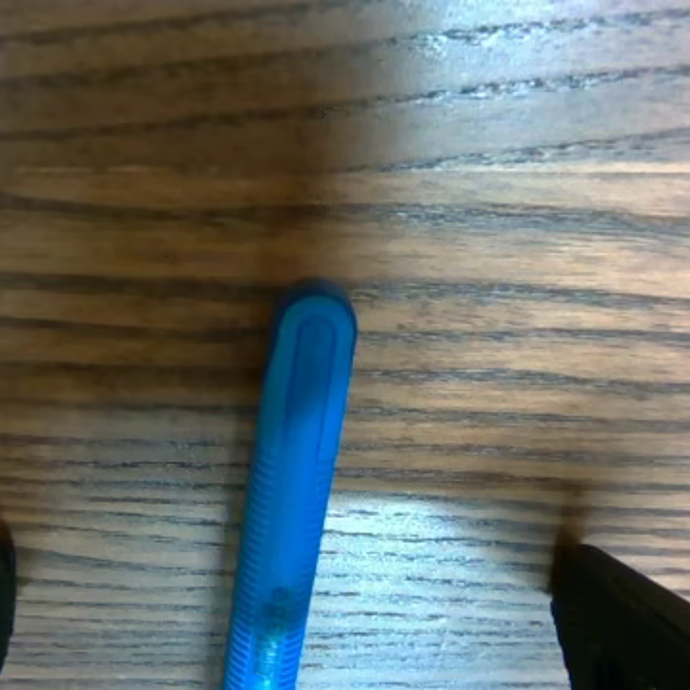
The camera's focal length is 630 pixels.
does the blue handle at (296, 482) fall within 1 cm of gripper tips no
